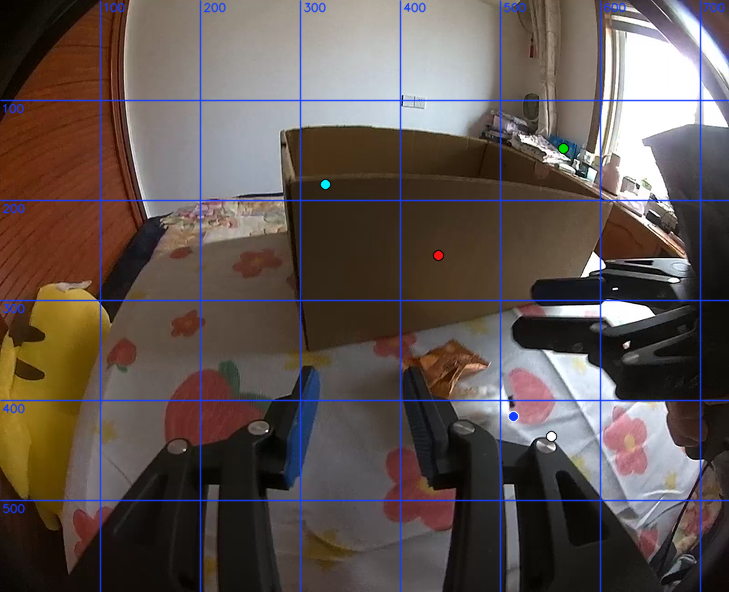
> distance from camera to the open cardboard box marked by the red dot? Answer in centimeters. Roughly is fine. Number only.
16
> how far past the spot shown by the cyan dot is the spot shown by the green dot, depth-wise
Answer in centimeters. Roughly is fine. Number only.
115
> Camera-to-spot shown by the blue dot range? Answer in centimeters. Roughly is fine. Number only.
16
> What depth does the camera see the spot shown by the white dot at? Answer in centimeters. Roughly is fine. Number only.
14
